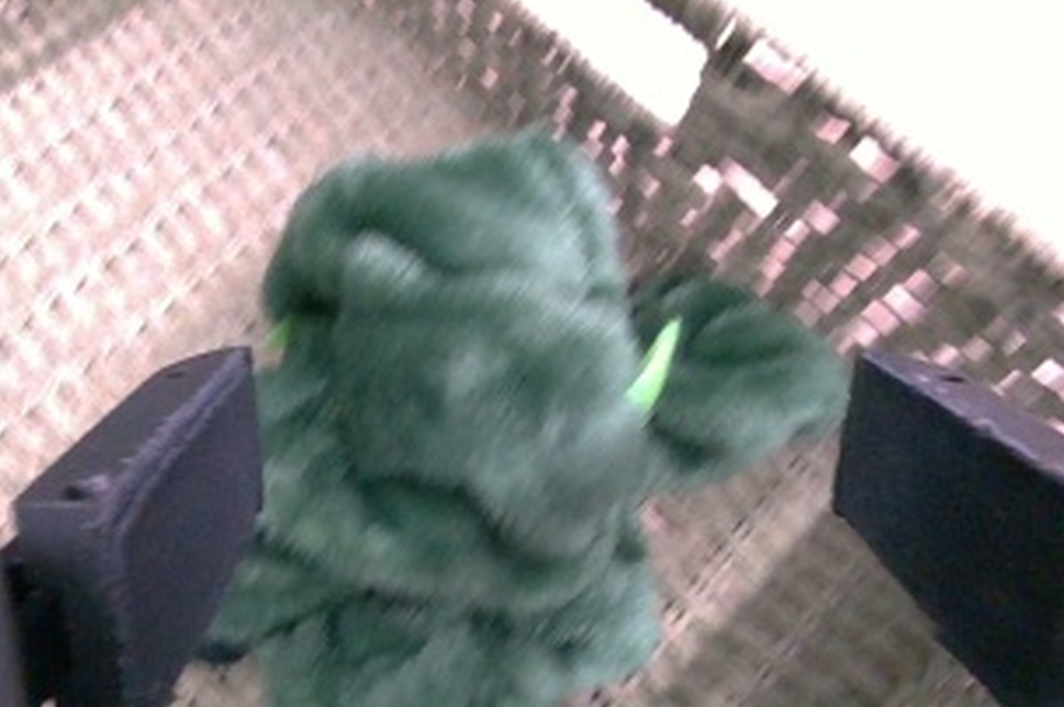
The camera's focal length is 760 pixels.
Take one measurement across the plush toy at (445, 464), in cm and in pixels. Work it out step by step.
True size ≈ 13.7 cm
Edge pixels: (266, 690), (614, 252)
Size in pixels = sqrt((614 - 266)^2 + (690 - 252)^2) = 559 px
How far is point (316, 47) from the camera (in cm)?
28.1
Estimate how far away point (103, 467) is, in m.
0.068
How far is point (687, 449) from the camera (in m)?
0.212
